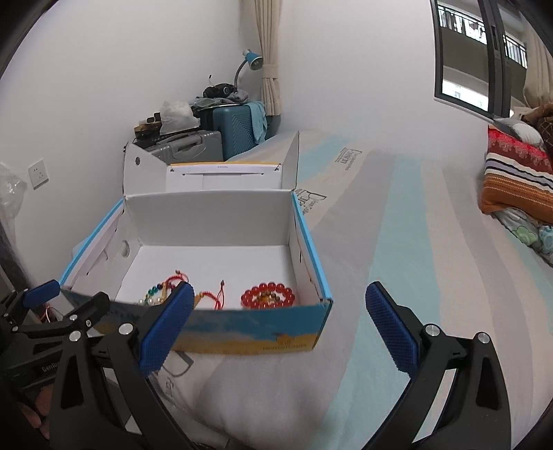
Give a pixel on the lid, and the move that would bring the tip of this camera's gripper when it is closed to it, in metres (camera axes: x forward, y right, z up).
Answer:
(221, 173), offset (0.445, -0.172, 0.185)

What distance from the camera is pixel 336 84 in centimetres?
103.8

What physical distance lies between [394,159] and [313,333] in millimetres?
1086

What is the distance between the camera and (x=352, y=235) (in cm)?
47.0

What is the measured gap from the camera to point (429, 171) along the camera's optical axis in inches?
35.72

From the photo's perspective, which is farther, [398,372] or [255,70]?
[255,70]

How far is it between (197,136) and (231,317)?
35.79 inches

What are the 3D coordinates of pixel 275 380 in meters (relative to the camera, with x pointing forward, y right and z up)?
(0.211, -0.008, -0.189)

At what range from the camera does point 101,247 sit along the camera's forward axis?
0.834ft

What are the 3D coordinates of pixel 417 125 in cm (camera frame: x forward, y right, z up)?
(93.3, 76.9, 57.3)

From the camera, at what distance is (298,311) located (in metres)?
0.182

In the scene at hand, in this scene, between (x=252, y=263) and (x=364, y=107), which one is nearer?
(x=252, y=263)

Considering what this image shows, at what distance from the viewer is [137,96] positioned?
2.279ft

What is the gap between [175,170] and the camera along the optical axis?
1.826 feet

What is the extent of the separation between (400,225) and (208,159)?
85.5cm

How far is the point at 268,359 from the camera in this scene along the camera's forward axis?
0.236 metres

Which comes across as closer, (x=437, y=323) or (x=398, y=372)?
(x=398, y=372)

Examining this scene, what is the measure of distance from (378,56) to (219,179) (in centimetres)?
114.4

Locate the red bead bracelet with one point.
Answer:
[268, 296]
